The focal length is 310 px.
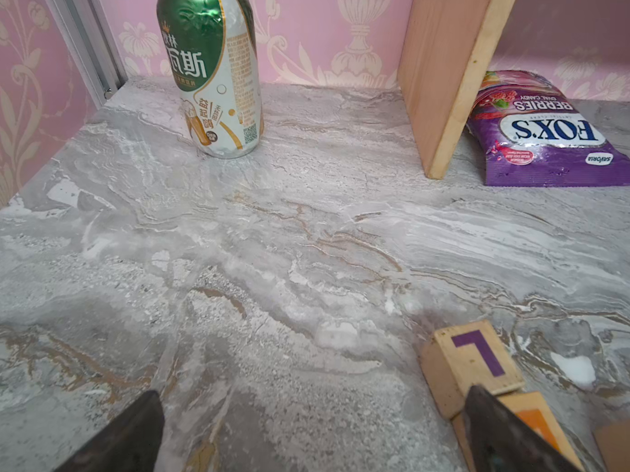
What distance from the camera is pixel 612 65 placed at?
1.254 feet

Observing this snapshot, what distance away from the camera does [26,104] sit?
30.6 centimetres

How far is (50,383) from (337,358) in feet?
0.47

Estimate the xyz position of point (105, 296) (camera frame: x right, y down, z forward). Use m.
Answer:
(-0.125, 0.034, 0.184)

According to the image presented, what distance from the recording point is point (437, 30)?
0.26 m

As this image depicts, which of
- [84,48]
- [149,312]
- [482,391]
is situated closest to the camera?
[482,391]

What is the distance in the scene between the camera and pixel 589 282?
0.20m

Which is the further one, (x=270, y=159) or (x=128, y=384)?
(x=270, y=159)

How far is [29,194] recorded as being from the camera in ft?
0.78

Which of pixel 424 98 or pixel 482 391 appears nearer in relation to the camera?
pixel 482 391

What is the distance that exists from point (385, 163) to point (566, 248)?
0.15 m

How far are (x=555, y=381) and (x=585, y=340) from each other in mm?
36

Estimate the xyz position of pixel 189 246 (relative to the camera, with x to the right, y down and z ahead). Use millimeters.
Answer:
(-86, 7, 210)

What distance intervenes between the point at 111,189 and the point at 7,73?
0.568 ft

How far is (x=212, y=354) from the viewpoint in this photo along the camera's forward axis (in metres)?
0.17

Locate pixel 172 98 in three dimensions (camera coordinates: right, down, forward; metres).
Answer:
(-0.160, -0.145, 0.340)

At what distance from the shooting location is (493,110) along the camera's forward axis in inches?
11.03

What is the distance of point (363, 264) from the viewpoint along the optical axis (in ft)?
0.68

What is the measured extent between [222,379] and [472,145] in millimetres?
290

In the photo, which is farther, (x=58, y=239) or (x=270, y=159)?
(x=270, y=159)

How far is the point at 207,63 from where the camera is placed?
0.21 metres

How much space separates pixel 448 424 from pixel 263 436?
87mm

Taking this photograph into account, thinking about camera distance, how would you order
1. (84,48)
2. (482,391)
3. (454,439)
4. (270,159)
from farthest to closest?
(84,48) > (270,159) > (454,439) > (482,391)
